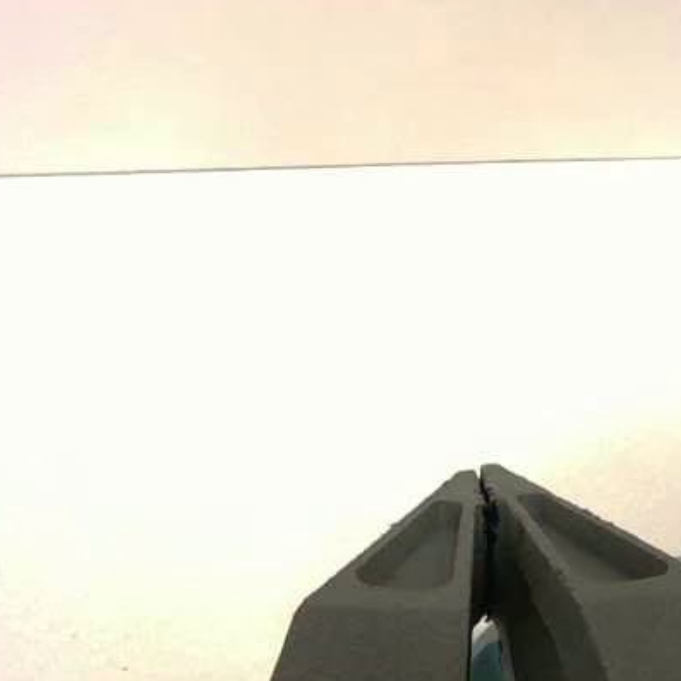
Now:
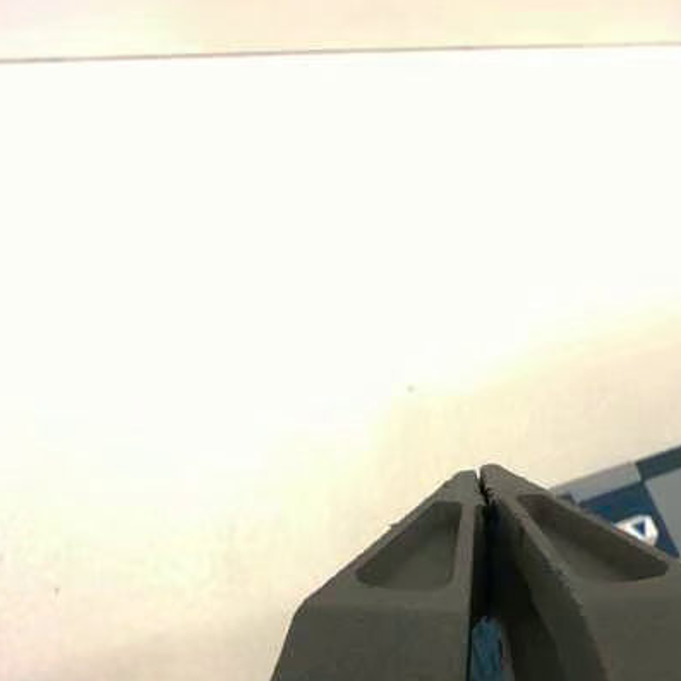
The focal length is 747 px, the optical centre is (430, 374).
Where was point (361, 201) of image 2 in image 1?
[418, 301]
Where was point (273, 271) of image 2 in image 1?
[336, 365]
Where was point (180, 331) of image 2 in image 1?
[249, 420]
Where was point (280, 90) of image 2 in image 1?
[344, 198]
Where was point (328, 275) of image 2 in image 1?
[387, 369]
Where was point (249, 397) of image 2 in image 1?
[311, 484]
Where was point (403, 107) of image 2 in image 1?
[457, 214]
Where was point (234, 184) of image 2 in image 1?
[301, 283]
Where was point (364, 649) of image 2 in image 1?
on the gripper
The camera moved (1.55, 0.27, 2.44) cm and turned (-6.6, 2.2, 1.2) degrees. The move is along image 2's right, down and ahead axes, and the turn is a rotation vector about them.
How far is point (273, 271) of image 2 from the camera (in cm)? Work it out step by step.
Match in image 1: (336, 365)
Lens distortion: small
Corrected for the turn = (336, 365) rotated by (6.6, -2.2, -1.2) degrees = (305, 280)
Parallax in x = 305 - 273 = 32 px
Pixels from centre = 305 - 430 = -125 px
Depth = (focal length * move right - pixels from centre * move ahead) / parallax = (747 * 1.55 - (-125) * 2.44) / 32 = (1157.85 - (-305)) / 32 = 1462.85 / 32 = 45.7 cm
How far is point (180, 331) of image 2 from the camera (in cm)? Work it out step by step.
Match in image 1: (249, 420)
Lens distortion: small
Corrected for the turn = (249, 420) rotated by (6.6, -2.2, -1.2) degrees = (219, 338)
Parallax in x = 219 - 180 = 39 px
Pixels from centre = 219 - 430 = -211 px
Depth = (focal length * move right - pixels from centre * move ahead) / parallax = (747 * 1.55 - (-211) * 2.44) / 39 = (1157.85 - (-514.84)) / 39 = 1672.69 / 39 = 42.9 cm
